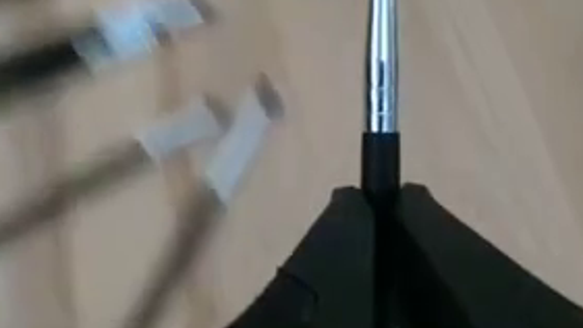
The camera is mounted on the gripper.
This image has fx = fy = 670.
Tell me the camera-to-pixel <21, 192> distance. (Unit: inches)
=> 10.3
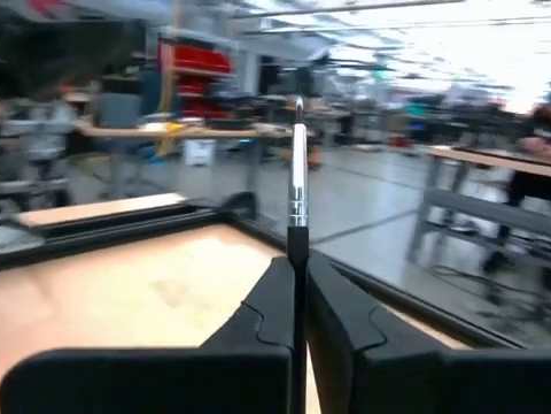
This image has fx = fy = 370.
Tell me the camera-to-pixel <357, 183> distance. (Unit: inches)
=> 189.3
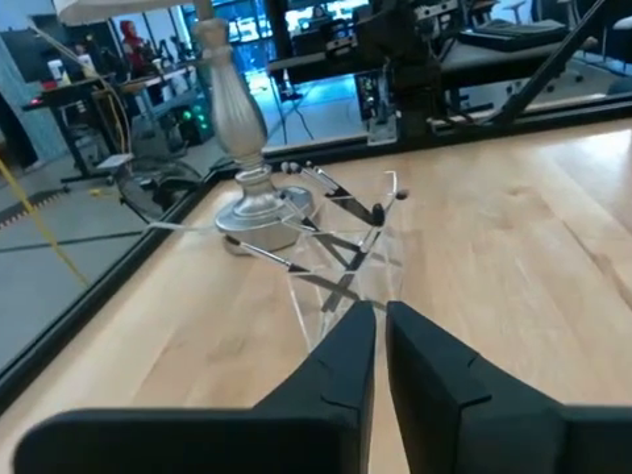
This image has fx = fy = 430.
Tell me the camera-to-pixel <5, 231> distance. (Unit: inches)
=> 153.6
